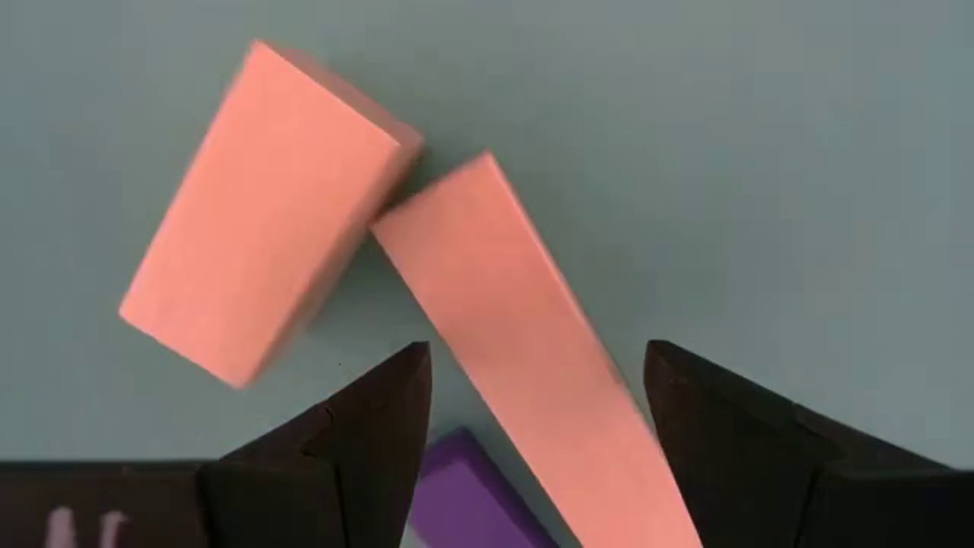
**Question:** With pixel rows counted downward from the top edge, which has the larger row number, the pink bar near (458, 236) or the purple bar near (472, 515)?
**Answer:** the purple bar

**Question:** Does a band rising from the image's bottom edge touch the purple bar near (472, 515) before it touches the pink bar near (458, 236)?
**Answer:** yes

